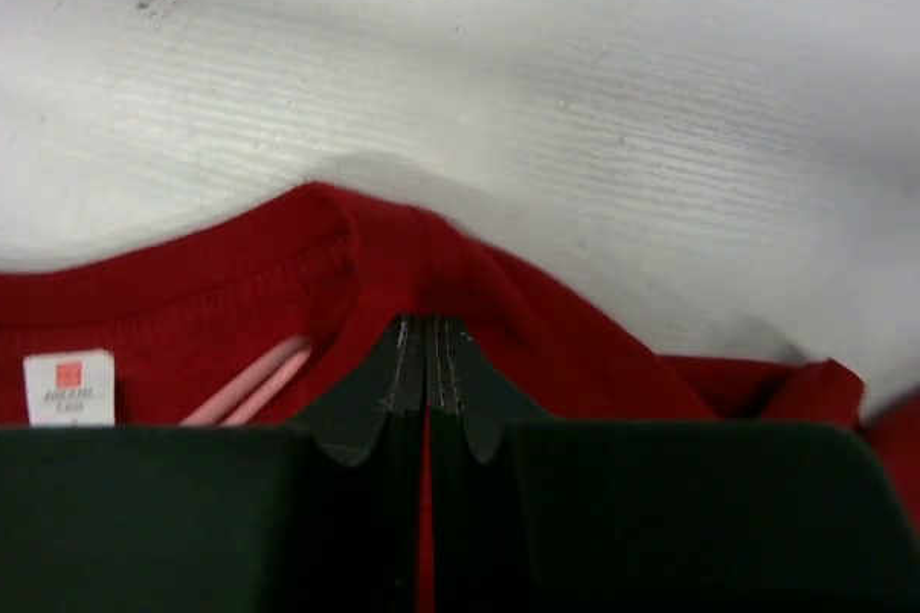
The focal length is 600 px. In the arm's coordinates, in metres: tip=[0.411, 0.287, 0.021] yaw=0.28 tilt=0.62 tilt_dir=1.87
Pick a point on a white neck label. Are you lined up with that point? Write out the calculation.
White neck label: at (67, 385)
Spot straight below the gripper: (426, 328)
Error right in the picture ≈ -0.101 m
Error up in the picture ≈ -0.020 m
Picture right, in the arm's axes = (cos(yaw), sin(yaw)) = (cos(0.28), sin(0.28)) = (0.961, 0.276)
Picture up, in the arm's axes = (-sin(yaw), cos(yaw)) = (-0.276, 0.961)
Move = error right * picture right + error up * picture up = -0.101 * (0.961, 0.276) + (-0.020) * (-0.276, 0.961) = (-0.092, -0.047) m
Goal = tip + move = (0.411, 0.287) + (-0.092, -0.047) = (0.319, 0.240) m
Length of the move = sqrt((-0.092)^2 + (-0.047)^2) = 0.103 m
Lined up (within 0.02 m)? 0.103 >= 0.02, so no
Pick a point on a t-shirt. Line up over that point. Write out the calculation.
T-shirt: at (321, 263)
Spot straight below the gripper: (426, 328)
Error right in the picture ≈ -0.028 m
Error up in the picture ≈ 0.015 m
Picture right, in the arm's axes = (cos(yaw), sin(yaw)) = (cos(0.28), sin(0.28)) = (0.961, 0.276)
Picture up, in the arm's axes = (-sin(yaw), cos(yaw)) = (-0.276, 0.961)
Move = error right * picture right + error up * picture up = -0.028 * (0.961, 0.276) + 0.015 * (-0.276, 0.961) = (-0.031, 0.007) m
Goal = tip + move = (0.411, 0.287) + (-0.031, 0.007) = (0.380, 0.294) m
Length of the move = sqrt((-0.031)^2 + 0.007^2) = 0.032 m
Lined up before the move (within 0.02 m)? 0.032 >= 0.02, so no
